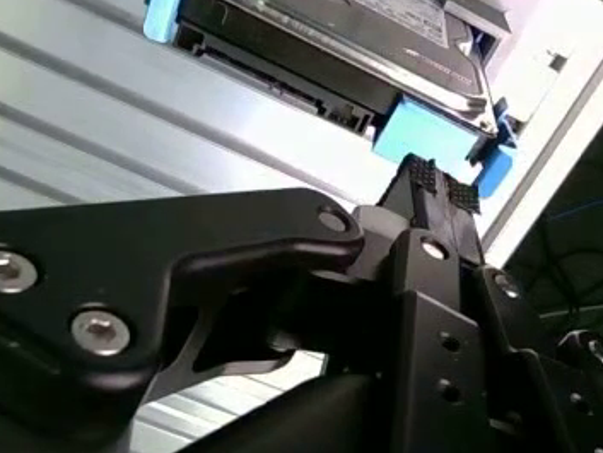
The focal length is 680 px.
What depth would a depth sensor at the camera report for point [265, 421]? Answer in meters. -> Roughly 0.077 meters.
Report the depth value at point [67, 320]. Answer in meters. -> Roughly 0.073 meters.
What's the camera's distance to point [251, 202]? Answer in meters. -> Roughly 0.108 meters.
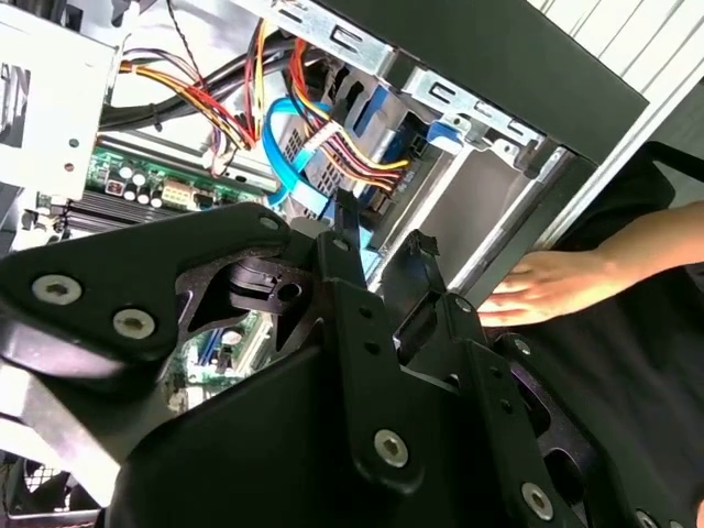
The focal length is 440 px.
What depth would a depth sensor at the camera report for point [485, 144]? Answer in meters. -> Roughly 0.219 meters.
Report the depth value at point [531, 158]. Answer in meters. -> Roughly 0.218 meters.
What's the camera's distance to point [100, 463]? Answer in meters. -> Roughly 0.061 meters.
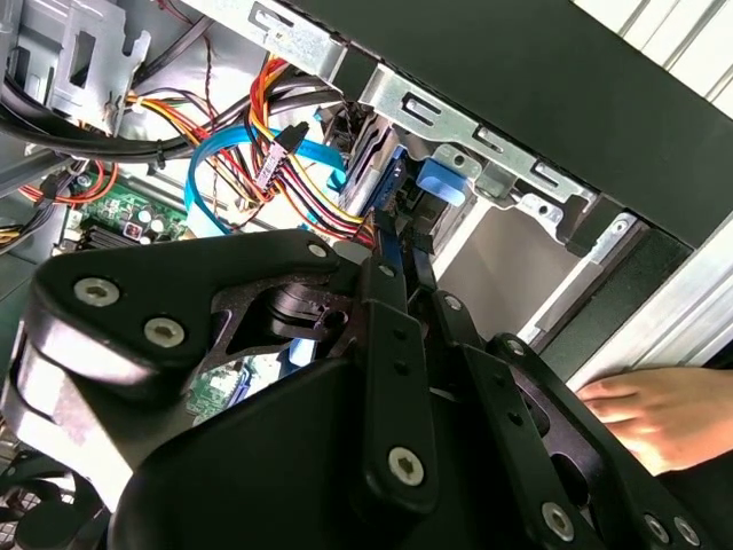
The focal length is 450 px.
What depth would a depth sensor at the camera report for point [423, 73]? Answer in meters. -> Roughly 0.126 meters.
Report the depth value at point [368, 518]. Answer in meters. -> Roughly 0.061 meters.
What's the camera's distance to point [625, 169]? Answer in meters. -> Roughly 0.139 meters.
